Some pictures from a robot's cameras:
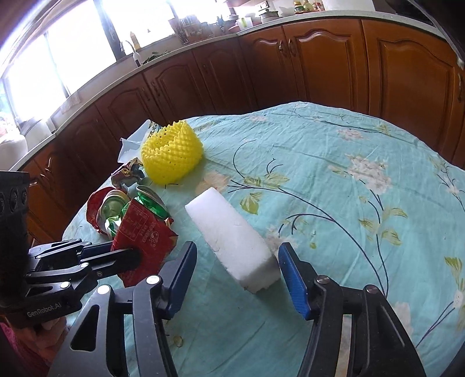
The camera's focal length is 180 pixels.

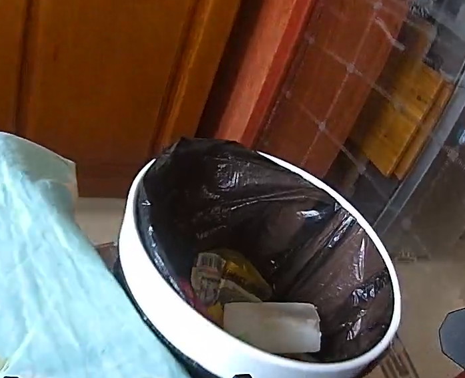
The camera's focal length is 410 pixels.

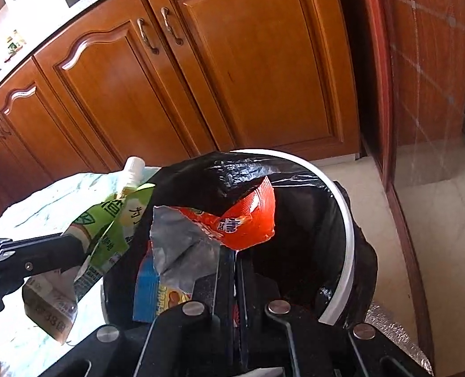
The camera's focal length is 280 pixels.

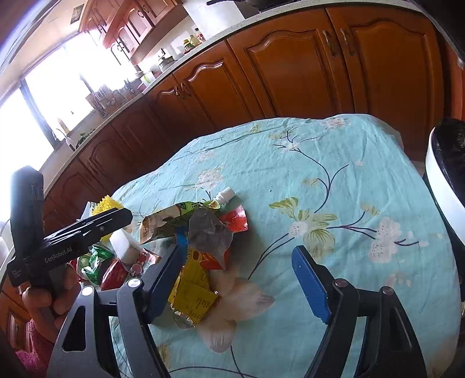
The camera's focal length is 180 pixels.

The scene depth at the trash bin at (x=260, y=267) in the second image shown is 378 mm.
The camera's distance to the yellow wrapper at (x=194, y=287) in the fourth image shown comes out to 134 mm.
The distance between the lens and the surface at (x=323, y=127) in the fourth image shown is 255 mm.
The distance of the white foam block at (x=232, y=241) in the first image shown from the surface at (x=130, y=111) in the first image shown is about 1173 mm.
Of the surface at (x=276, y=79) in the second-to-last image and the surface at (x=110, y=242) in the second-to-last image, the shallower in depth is the surface at (x=110, y=242) in the second-to-last image.
